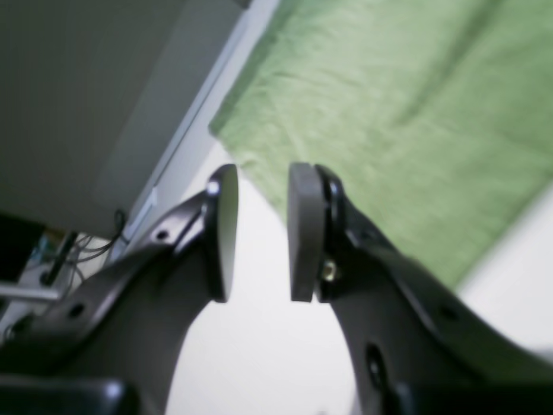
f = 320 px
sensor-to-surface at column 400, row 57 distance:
27.3 centimetres
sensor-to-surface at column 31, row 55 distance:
56.6 centimetres
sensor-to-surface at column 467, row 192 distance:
19.3 centimetres
